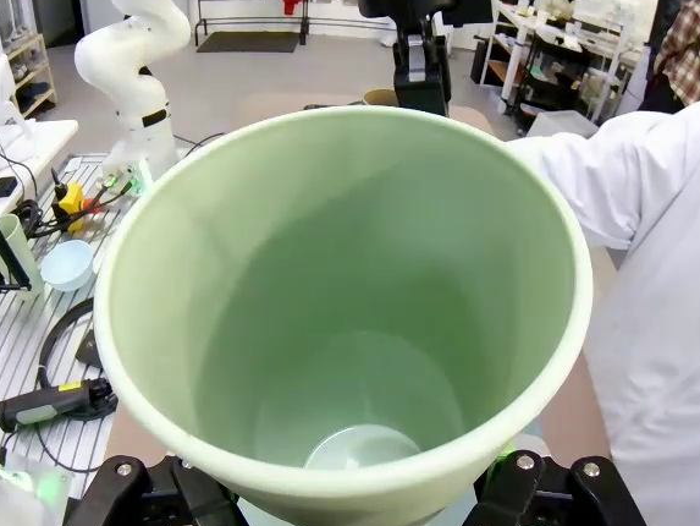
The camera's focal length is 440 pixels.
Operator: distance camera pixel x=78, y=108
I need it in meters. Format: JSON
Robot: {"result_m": 2.76}
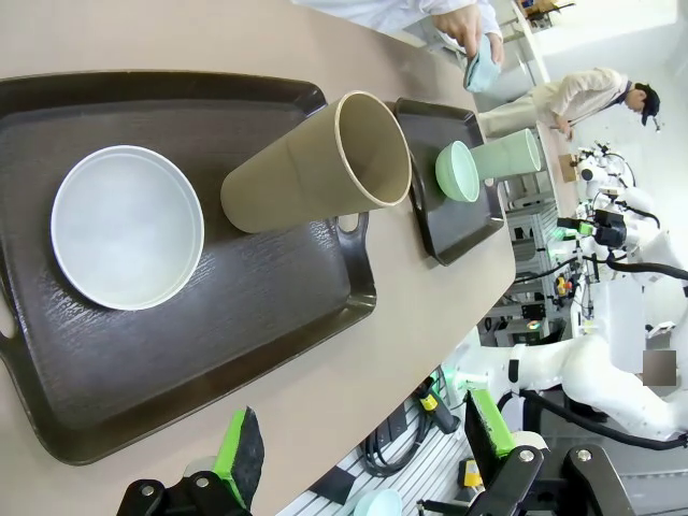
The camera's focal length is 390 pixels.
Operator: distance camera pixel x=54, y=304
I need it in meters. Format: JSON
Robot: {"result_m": 0.24}
